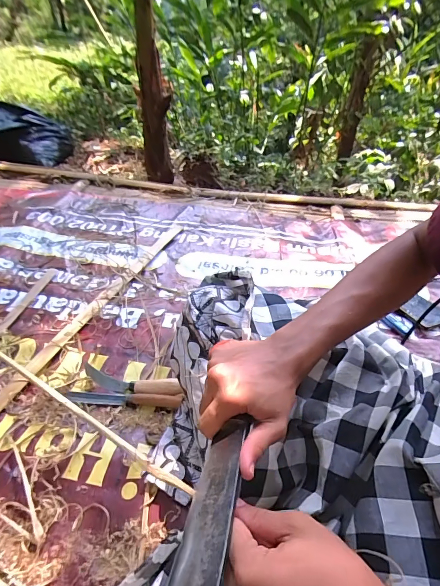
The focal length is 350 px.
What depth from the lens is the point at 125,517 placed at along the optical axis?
471mm

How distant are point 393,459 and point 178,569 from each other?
0.238 m

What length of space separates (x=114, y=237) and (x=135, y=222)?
0.327 ft

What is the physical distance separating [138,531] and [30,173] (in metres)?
1.315

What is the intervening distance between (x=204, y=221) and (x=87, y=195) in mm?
431

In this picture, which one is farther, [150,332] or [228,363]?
[150,332]

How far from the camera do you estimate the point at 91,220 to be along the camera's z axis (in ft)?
3.468

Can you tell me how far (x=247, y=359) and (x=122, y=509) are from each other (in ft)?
1.034

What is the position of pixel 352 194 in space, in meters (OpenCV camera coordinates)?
(0.911, -0.683, 2.371)

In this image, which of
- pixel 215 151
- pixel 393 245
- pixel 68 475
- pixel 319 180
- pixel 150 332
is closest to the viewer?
pixel 393 245

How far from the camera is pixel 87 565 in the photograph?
1.425ft

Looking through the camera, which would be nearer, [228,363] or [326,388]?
[228,363]

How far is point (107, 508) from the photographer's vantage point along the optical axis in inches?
18.82

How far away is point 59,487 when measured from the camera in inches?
19.47

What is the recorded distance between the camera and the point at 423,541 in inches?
12.19

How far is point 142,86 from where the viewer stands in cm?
176.6

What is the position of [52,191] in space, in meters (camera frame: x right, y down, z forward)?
(-0.585, -0.358, 1.236)

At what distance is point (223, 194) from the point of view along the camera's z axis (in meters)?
1.203

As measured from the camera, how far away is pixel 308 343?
0.343 meters

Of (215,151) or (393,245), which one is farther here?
(215,151)

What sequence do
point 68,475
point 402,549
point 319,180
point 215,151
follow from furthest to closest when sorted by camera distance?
point 319,180 → point 215,151 → point 68,475 → point 402,549

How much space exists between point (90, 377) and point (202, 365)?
0.847ft

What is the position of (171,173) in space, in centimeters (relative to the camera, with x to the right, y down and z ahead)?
(-26.8, -66.6, 194.2)
